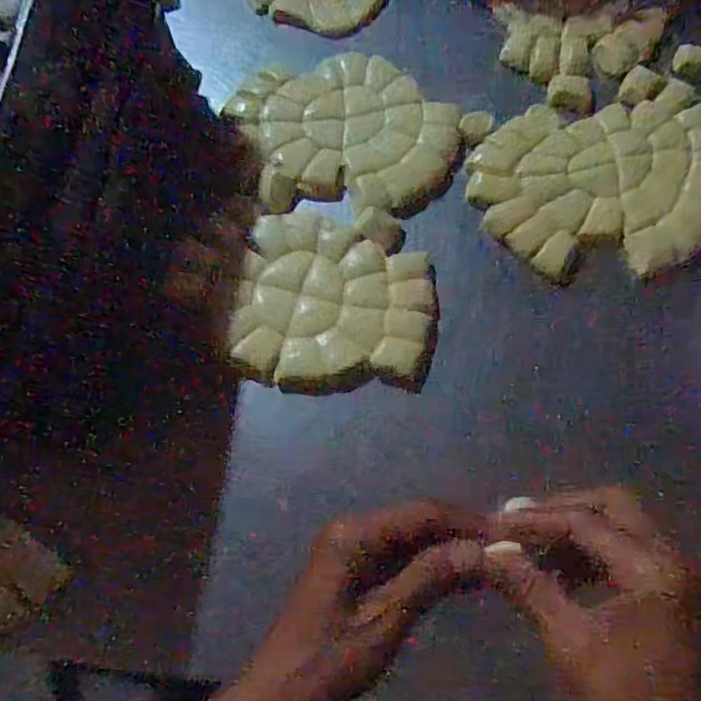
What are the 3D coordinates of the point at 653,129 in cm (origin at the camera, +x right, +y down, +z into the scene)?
(30.4, -22.2, 59.6)

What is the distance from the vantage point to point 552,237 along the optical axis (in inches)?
22.32

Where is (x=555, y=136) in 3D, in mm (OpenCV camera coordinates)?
(203, -213, 590)

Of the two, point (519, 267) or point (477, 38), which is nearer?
point (519, 267)

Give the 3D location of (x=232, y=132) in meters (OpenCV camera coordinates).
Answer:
(-0.115, -0.211, 0.576)

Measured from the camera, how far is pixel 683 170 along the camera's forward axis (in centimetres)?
57.8

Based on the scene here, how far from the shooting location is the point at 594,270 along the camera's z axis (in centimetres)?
56.0

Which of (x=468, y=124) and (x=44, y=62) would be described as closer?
(x=44, y=62)

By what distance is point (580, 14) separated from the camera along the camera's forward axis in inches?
25.13

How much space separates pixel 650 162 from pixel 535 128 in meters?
0.12

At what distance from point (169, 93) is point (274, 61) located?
5.98 inches

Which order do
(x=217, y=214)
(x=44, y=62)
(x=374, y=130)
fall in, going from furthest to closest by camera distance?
(x=374, y=130) > (x=217, y=214) > (x=44, y=62)

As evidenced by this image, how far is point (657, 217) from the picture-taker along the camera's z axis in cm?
56.2

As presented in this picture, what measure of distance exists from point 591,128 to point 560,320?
202 millimetres

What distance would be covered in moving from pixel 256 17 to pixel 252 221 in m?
0.27

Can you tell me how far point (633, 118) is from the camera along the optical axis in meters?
0.60

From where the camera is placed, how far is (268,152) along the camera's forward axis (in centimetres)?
58.3

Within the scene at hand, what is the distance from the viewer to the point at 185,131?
54.8cm

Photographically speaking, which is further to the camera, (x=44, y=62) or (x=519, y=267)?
(x=519, y=267)

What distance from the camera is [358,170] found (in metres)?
0.59

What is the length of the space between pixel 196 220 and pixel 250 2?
0.32 meters

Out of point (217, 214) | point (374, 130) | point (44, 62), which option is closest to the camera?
point (44, 62)

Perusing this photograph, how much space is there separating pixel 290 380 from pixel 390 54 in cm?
37.3
